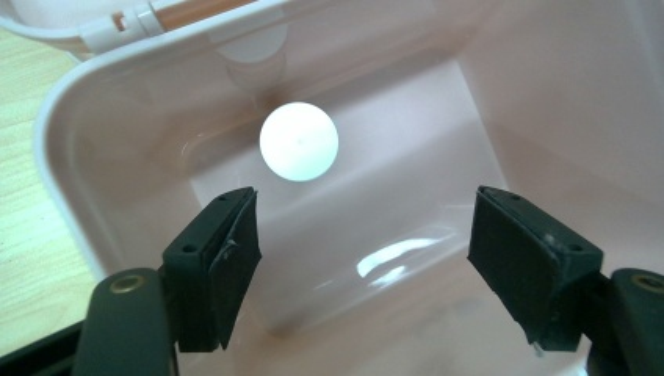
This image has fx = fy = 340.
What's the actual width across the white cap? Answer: 3.9 centimeters
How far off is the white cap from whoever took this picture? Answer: 17.2 centimeters
